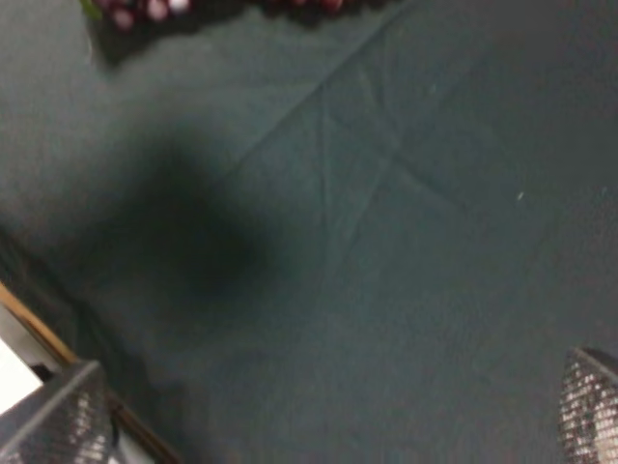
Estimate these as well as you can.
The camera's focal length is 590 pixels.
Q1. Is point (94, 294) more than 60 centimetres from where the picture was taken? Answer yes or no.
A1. no

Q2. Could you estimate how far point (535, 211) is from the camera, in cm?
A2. approx. 42.6 centimetres

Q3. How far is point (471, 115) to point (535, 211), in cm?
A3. approx. 9.1 centimetres

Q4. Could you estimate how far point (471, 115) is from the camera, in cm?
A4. approx. 46.1 centimetres

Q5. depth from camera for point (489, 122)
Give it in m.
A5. approx. 0.458 metres

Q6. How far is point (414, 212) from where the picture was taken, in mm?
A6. approx. 424 millimetres

